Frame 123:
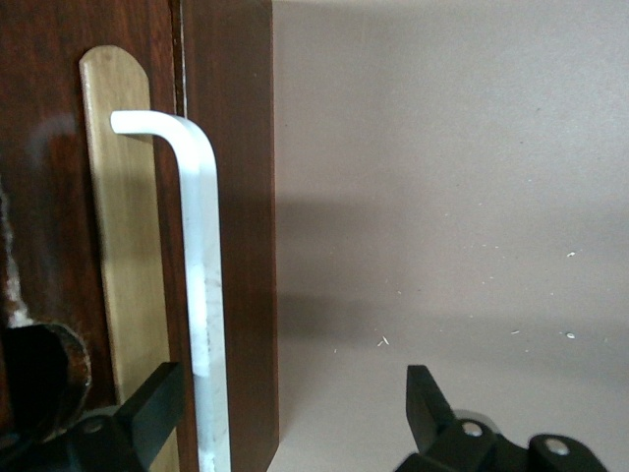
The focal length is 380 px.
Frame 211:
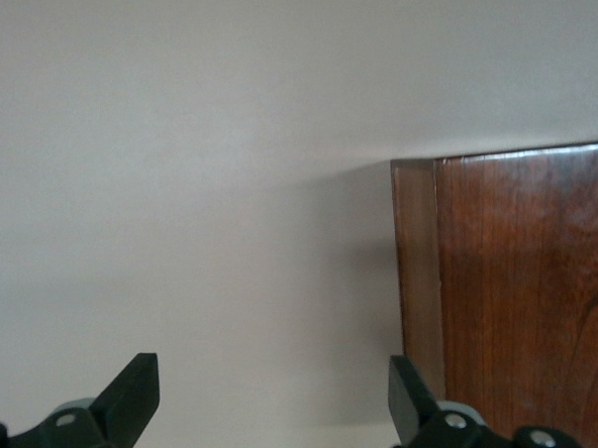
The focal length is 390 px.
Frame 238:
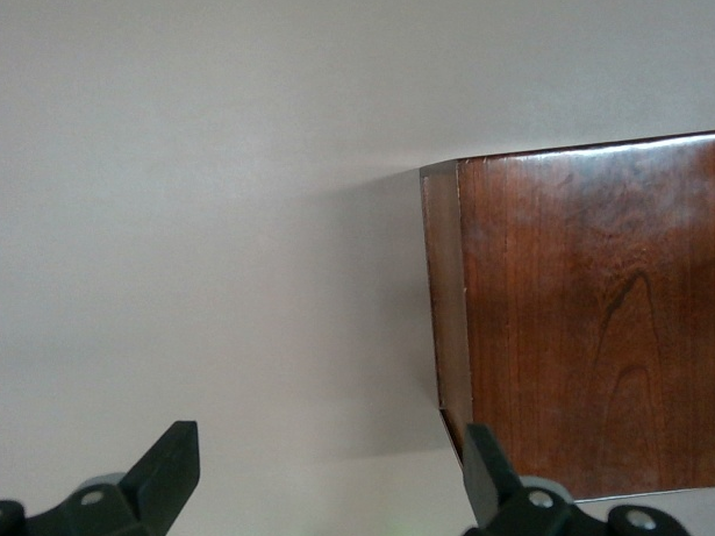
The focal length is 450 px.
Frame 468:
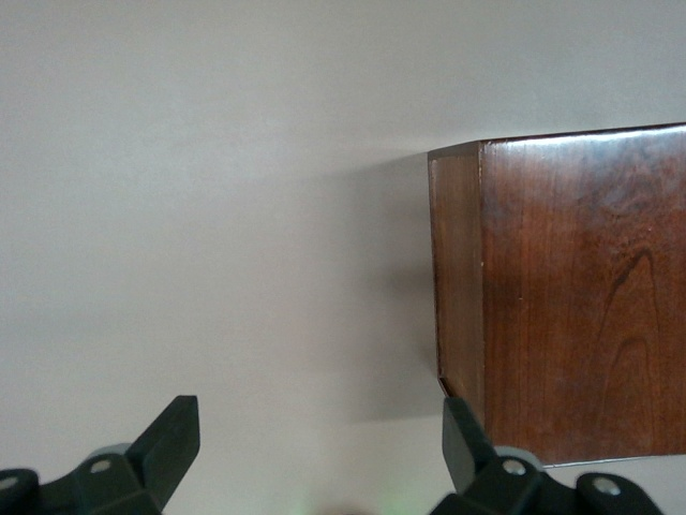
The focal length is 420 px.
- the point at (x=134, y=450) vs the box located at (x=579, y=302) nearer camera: The point at (x=134, y=450).
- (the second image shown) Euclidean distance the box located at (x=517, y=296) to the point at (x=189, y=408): 52 cm.
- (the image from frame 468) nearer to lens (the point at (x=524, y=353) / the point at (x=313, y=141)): The point at (x=524, y=353).
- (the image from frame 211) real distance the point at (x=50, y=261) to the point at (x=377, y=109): 54 cm.
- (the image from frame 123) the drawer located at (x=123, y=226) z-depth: 13 cm.
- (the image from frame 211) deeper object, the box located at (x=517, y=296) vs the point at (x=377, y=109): The point at (x=377, y=109).
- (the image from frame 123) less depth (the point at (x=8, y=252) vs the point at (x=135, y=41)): The point at (x=8, y=252).
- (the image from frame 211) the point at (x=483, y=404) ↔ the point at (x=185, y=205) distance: 44 cm.
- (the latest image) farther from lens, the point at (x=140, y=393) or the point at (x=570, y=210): The point at (x=140, y=393).
